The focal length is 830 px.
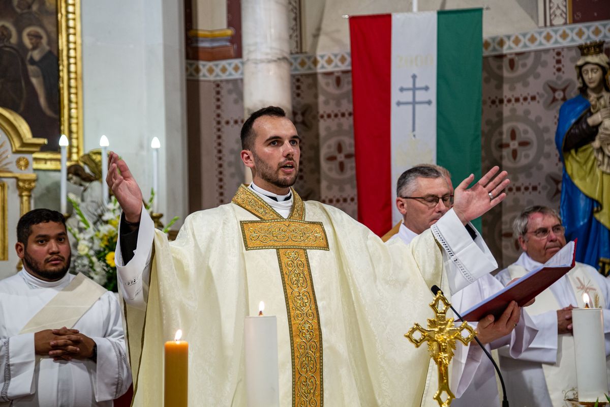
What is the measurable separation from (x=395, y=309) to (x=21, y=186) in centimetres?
384

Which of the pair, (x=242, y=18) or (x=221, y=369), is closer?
(x=221, y=369)

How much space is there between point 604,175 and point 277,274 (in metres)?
4.43

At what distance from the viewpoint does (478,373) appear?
15.2 ft

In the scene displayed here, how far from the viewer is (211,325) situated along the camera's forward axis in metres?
3.52

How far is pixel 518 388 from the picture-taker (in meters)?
5.26

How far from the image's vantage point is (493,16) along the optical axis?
26.4 feet

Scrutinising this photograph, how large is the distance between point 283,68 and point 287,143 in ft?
12.3

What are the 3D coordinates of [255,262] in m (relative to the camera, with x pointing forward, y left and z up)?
(3.77, 0.22, -0.27)

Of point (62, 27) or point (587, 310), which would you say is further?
point (62, 27)

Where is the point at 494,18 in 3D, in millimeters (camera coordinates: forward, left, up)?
(8047, -1829, 1785)

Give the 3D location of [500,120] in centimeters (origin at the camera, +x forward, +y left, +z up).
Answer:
(791, -186, 79)

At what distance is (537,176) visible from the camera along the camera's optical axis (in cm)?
778

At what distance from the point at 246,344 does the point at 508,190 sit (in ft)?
19.1

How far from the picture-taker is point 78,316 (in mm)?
4750

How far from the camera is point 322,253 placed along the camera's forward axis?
3.87 meters

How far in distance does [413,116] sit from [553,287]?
2.41 metres

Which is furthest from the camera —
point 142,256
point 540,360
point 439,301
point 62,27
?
point 62,27

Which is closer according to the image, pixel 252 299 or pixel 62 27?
pixel 252 299

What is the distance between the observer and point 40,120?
689cm

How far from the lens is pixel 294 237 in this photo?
12.7ft

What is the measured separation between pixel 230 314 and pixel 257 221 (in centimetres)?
53

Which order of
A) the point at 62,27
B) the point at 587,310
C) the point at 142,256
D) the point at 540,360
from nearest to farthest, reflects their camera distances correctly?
the point at 587,310 → the point at 142,256 → the point at 540,360 → the point at 62,27
